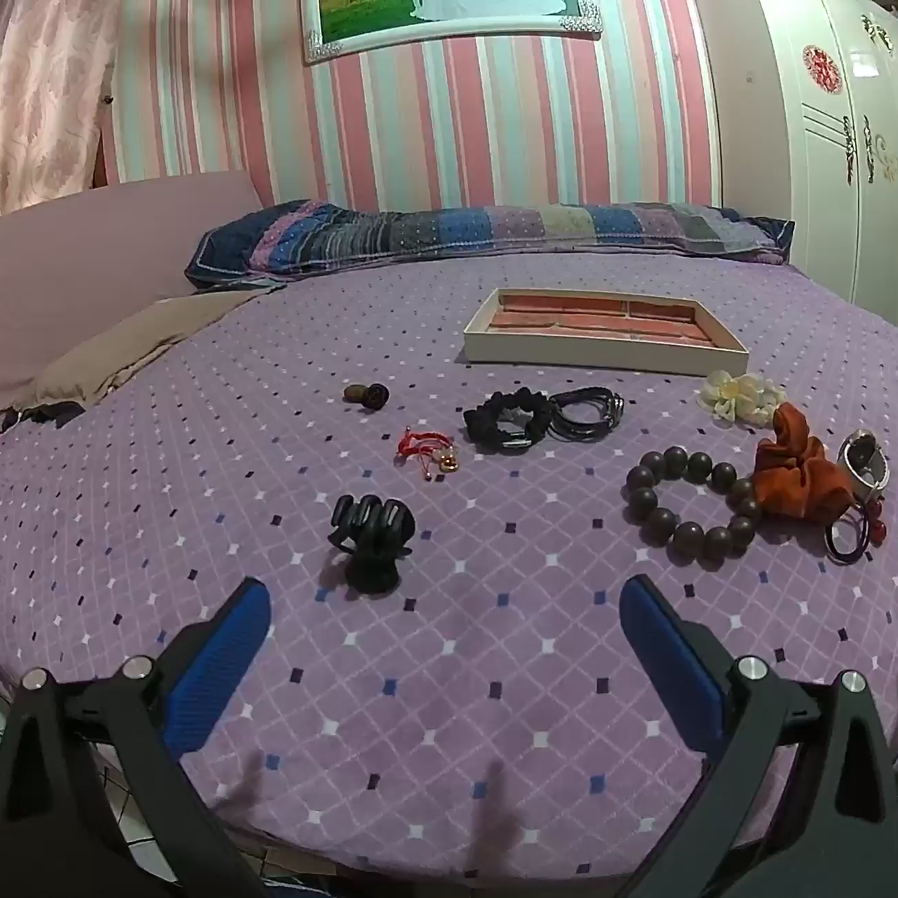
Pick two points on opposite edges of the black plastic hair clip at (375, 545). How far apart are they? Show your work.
Physical size ≈ 4.6 cm
Opposite edges: (328, 537), (409, 551)
Size in pixels = √((409 - 328)² + (551 - 537)²) = 82 px
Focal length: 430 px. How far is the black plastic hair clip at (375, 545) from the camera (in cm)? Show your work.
Distance from the camera = focal length × physical size / size in pixels = 430 × 4.6 / 82 = 24.1 cm
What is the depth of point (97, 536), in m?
0.283
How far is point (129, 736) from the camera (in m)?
0.044
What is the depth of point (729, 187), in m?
1.354
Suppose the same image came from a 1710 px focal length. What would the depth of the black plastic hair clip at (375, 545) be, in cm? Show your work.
Distance from the camera = focal length × physical size / size in pixels = 1710 × 4.6 / 82 = 95.9 cm
